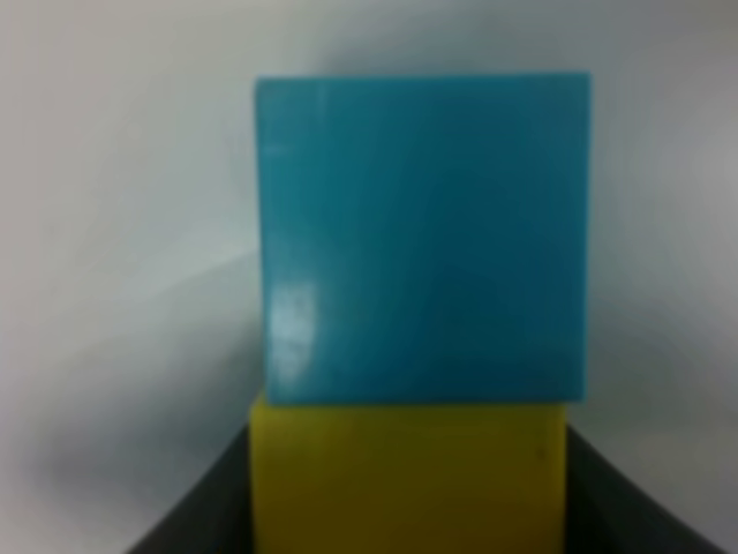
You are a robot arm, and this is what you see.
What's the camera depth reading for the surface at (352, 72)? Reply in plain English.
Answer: In camera coordinates, the surface at (352, 72) has a depth of 12.2 cm.
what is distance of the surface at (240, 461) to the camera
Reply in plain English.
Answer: The estimated depth of the surface at (240, 461) from the camera is 10.3 cm.
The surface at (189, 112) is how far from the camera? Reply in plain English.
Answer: The distance from the camera to the surface at (189, 112) comes out to 12.3 cm.
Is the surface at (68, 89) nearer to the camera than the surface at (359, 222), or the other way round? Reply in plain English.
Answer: Looking at the surface at (359, 222) and the surface at (68, 89), what sits nearer the lens is the surface at (359, 222).
